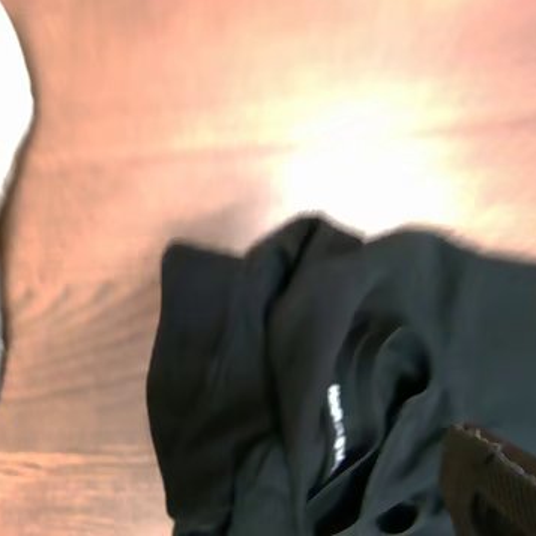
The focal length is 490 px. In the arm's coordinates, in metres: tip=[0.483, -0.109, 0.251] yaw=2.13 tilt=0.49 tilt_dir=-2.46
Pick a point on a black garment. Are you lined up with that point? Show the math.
Black garment: pixel (401, 335)
Going straight down, the gripper lands at: (232, 326)
Gap right in the picture ≈ 0.112 m
Gap up in the picture ≈ -0.003 m
Picture right, in the arm's axes = (cos(yaw), sin(yaw)) = (cos(2.13), sin(2.13)) = (-0.531, 0.848)
Picture up, in the arm's axes = (-sin(yaw), cos(yaw)) = (-0.848, -0.531)
Move = gap right · picture right + gap up · picture up = 0.112 · (-0.531, 0.848) + (-0.003) · (-0.848, -0.531) = (-0.057, 0.097) m
Goal = tip + move = (0.483, -0.109) + (-0.057, 0.097) = (0.426, -0.012) m
Length of the move = √((-0.057)² + 0.097²) = 0.113 m
Lined up (within 0.02 m)? 0.113 ≥ 0.02, so no
